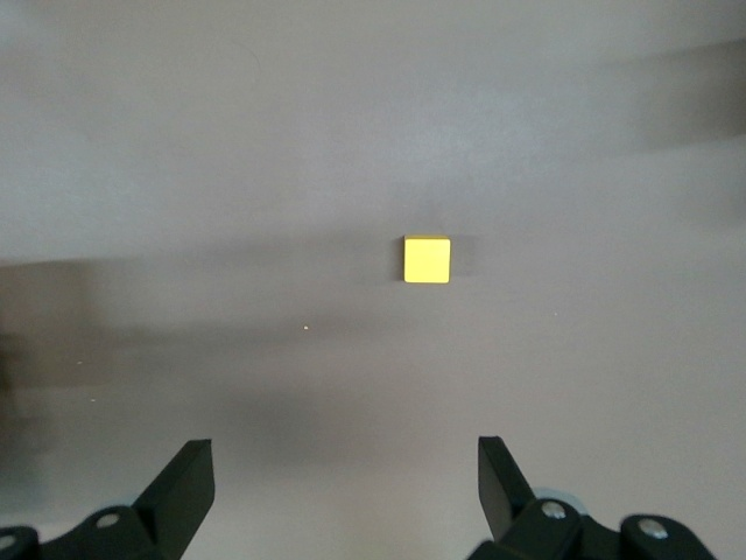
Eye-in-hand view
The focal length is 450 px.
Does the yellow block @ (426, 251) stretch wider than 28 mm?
yes
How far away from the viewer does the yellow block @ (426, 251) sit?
approx. 51.3 cm
